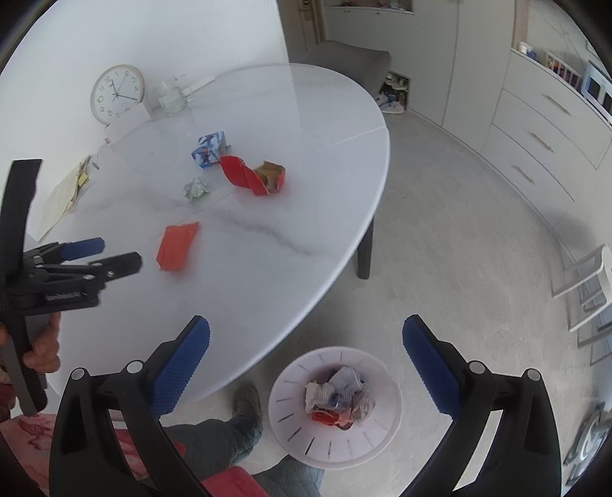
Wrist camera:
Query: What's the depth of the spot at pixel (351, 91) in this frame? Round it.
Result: 47cm
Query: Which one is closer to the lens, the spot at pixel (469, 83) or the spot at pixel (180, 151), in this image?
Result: The spot at pixel (180, 151)
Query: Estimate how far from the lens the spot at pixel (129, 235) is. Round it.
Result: 33cm
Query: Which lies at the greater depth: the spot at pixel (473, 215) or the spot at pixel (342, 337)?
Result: The spot at pixel (473, 215)
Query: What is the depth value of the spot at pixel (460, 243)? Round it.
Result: 103cm
